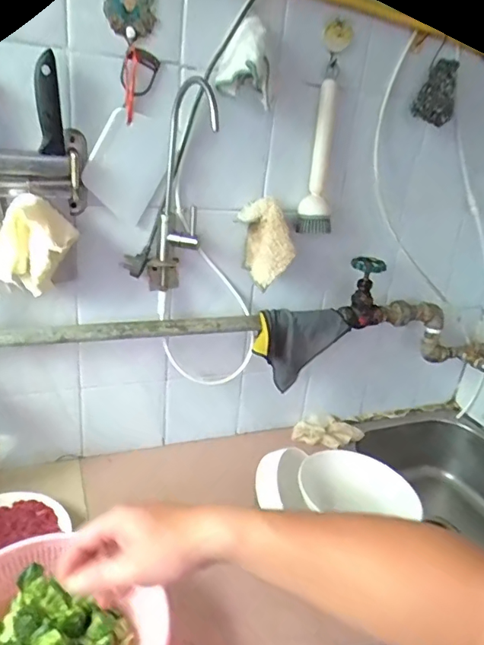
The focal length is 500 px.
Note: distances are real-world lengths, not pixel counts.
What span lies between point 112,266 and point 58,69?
0.273 metres

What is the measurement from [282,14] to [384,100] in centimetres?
20.0

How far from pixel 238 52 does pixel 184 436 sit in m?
0.665

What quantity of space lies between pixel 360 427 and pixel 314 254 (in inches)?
16.49

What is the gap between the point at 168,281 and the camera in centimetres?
79.1

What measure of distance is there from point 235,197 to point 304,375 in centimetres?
40.4

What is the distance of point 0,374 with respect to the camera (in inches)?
30.65

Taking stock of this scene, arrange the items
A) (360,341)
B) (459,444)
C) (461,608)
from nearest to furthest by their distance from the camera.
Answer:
(461,608) < (360,341) < (459,444)

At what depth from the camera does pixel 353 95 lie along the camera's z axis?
0.754 m

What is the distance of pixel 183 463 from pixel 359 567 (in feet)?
1.835

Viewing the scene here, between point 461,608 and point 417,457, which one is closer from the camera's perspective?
point 461,608

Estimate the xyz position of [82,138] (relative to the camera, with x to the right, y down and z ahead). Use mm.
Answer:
(-218, -251, 677)

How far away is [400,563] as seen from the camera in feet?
1.242

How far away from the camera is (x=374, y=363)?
1013 millimetres

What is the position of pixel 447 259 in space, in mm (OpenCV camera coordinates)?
(445, -136, 1075)

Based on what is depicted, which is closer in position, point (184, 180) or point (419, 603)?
point (419, 603)

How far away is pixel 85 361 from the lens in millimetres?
826

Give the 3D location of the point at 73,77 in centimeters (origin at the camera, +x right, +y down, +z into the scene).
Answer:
(-21.7, -31.6, 63.9)

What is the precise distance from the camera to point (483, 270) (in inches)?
40.74

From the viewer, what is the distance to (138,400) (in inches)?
35.30

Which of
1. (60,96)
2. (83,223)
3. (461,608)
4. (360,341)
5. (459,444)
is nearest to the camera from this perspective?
(461,608)

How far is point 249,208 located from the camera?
78.3cm

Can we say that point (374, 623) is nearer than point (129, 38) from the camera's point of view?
Yes
